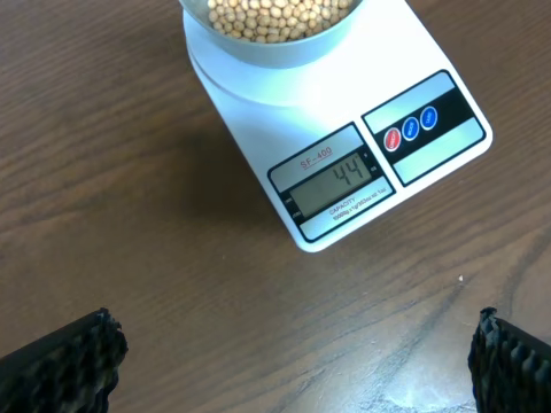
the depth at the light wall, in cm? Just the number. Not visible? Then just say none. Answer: none
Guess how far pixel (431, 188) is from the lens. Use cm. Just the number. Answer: 25.1
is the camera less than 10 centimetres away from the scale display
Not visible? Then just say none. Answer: No
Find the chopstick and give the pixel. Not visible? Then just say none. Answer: none
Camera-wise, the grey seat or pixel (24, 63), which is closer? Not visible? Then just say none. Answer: none
